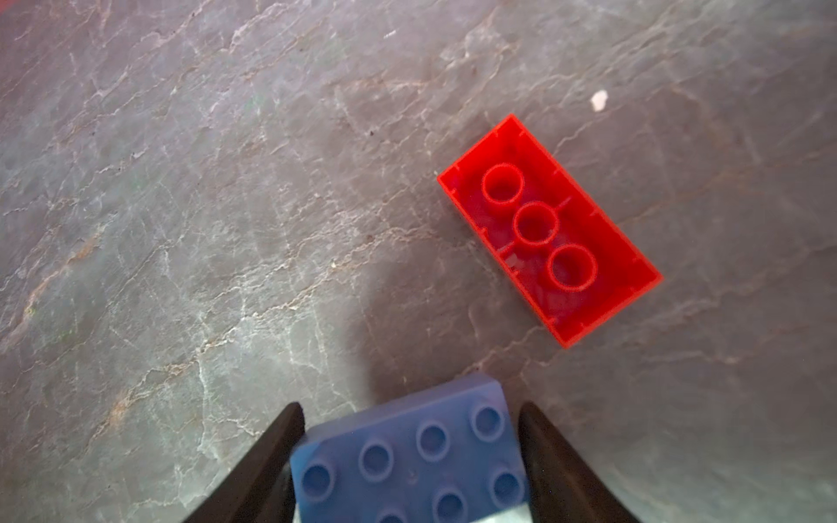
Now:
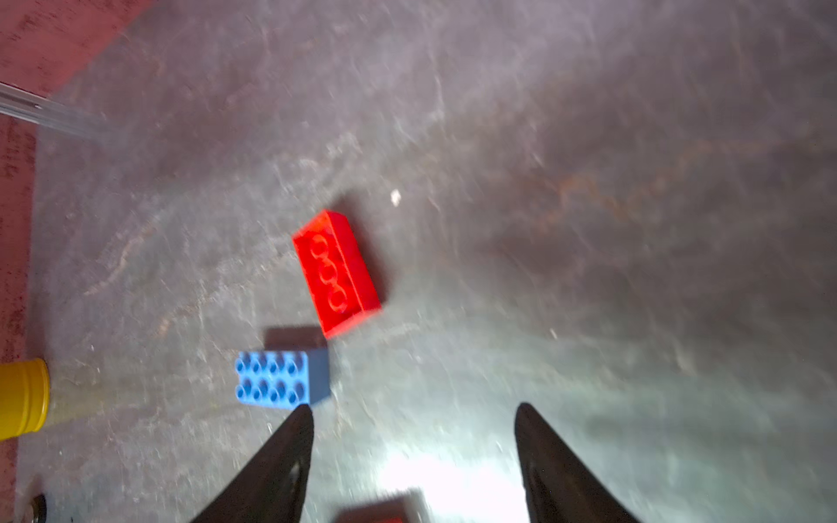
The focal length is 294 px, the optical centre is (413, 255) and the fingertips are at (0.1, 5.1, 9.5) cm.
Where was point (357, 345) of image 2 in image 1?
[575, 363]
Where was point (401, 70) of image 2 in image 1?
out of view
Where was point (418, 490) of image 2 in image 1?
out of view
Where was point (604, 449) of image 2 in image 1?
out of view
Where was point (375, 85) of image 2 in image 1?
out of view
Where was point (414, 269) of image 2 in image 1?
[671, 203]
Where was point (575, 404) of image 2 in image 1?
out of view
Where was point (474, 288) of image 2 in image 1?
[818, 209]
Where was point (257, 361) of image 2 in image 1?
[375, 438]
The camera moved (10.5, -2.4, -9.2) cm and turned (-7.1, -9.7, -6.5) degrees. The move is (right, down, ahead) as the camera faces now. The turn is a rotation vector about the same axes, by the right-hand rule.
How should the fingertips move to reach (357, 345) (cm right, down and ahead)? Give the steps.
In image 1: (575, 363)
Lens distortion: small
Without the rotation = (575, 363) rotated by (7.1, 9.7, 6.5) degrees = (625, 354)
Disparity in x = 625 - 357 = 268 px
Pixels from centre = 625 - 413 = 212 px
Depth = (focal length * move right - pixels from centre * move ahead) / disparity = (294 * 10.5 - 212 * (-9.2)) / 268 = (3087 - (-1950.4)) / 268 = 5037.4 / 268 = 18.8 cm
Right of the camera ~ -3.6 cm
Down from the camera ~ 5.4 cm
Offset = (right, down, depth) - fingertips = (-3.6, 5.4, 18.8) - (0.1, 5.1, 9.5) = (-3.7, 0.3, 9.3) cm
Would closing now pinch that exact spot? no
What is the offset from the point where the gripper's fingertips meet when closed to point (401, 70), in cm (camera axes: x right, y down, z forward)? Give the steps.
In image 1: out of view, so can't triangulate
Depth ~ 18.5 cm
Right of the camera ~ -0.7 cm
Down from the camera ~ -10.9 cm
Offset = (right, down, depth) - fingertips = (-0.7, -10.9, 18.5) - (0.1, 5.1, 9.5) = (-0.8, -16.0, 9.0) cm
Would closing now pinch that exact spot? no
